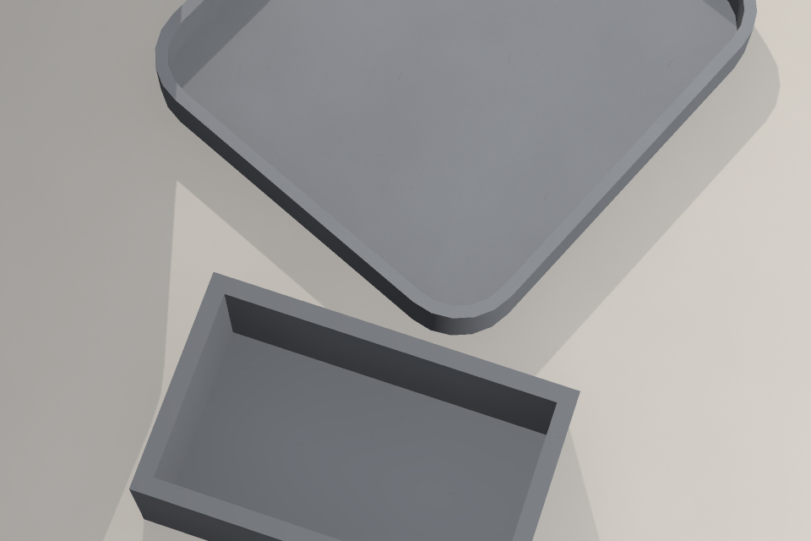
(1) Given 60 cm, is the tray at column 343, row 432 nearer the camera than that? Format: JSON
Solution: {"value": false}
(2) Pixel column 242, row 461 from the tray at column 343, row 432, distance? (Unit: centimeters) Format: JSON
Solution: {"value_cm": 4.0}
(3) Is pixel column 795, row 123 less than 200 cm out from the lens? Format: JSON
Solution: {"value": true}
(4) In this picture, how far from the camera is pixel column 643, row 286? (Unit: centimeters) Format: JSON
Solution: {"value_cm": 82.7}
(5) From where this photo was taken, how far away is pixel column 517, row 182? (Unit: centimeters) Format: JSON
Solution: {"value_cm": 83.8}
(6) What's the camera's distance to pixel column 339, row 135? (Unit: centimeters) Format: JSON
Solution: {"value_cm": 84.3}
